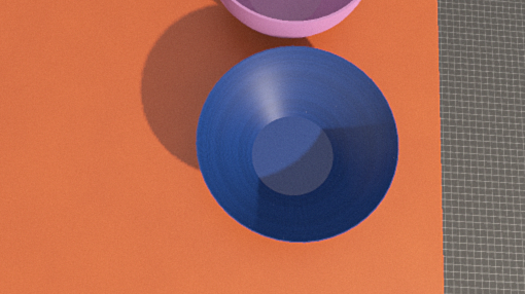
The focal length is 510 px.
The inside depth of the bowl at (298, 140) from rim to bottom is 54 mm.
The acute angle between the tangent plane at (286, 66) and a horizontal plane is 50°.
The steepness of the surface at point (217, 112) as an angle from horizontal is 50°.
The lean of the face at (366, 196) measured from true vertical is 39°.
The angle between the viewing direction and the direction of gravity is 15°.
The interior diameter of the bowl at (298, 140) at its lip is 176 mm.
